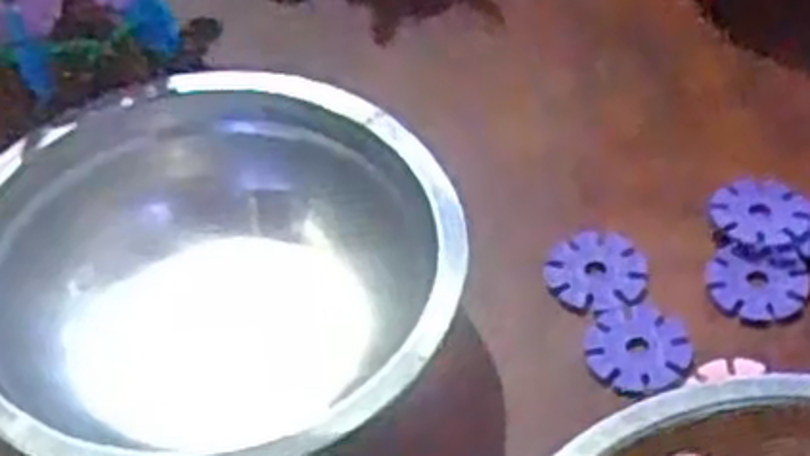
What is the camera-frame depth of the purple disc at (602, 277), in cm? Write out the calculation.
Edge pixels: (542, 272), (649, 272)
True span across the view ≈ 3.4 cm
Span in pixels = 649 - 542 = 107 px
Focal length ≈ 1290 px
Depth = focal length × true span / span in pixels = 1290 × 3.4 / 107 = 41.0 cm
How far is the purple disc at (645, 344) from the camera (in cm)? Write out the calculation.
Edge pixels: (583, 349), (693, 349)
True span across the view ≈ 3.3 cm
Span in pixels = 693 - 583 = 110 px
Depth = focal length × true span / span in pixels = 1290 × 3.3 / 110 = 38.7 cm
